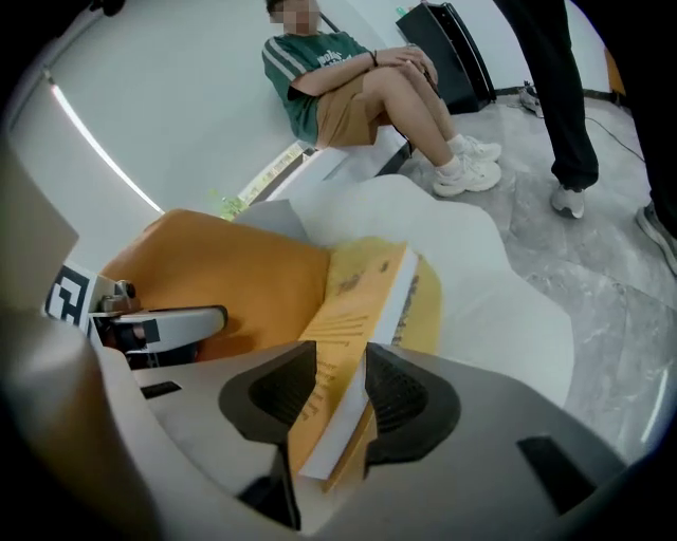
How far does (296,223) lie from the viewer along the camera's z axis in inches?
19.46

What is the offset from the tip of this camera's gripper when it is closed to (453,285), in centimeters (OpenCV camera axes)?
(18.3, -2.2, 10.9)

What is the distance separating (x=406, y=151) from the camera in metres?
0.90

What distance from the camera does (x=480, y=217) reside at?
8.94 inches

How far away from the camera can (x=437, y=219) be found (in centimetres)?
28.3

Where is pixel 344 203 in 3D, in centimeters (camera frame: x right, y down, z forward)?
(1.4, -17.3, 42.4)

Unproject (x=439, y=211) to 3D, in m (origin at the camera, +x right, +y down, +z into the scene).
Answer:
(0.205, -0.110, 0.286)

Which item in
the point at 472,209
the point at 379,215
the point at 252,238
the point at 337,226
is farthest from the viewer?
the point at 337,226

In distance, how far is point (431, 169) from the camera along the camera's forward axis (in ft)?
2.32

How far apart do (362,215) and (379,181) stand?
0.385ft

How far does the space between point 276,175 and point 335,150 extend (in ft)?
1.17

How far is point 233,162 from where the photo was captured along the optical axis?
60.8cm

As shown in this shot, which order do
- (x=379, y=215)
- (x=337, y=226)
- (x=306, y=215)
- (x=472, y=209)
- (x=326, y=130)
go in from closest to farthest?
(x=472, y=209) < (x=379, y=215) < (x=337, y=226) < (x=306, y=215) < (x=326, y=130)

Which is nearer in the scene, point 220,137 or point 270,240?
point 270,240

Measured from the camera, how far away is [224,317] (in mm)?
126

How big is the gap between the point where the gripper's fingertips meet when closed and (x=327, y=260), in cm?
28.9

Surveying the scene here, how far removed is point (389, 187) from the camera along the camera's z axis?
0.38m

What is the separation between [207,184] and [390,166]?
101.5 centimetres

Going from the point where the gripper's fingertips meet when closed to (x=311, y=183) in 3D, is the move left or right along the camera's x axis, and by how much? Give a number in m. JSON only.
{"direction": "left", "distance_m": 0.113}

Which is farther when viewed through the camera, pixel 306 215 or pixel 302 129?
pixel 302 129

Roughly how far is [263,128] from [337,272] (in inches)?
34.11

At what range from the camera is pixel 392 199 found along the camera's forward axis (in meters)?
0.36

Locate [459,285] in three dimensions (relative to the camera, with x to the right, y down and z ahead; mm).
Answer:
(184, 31, 210)

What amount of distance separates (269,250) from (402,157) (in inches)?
42.35

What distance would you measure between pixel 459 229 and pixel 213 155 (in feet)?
3.20

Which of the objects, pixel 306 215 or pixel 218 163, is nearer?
pixel 306 215
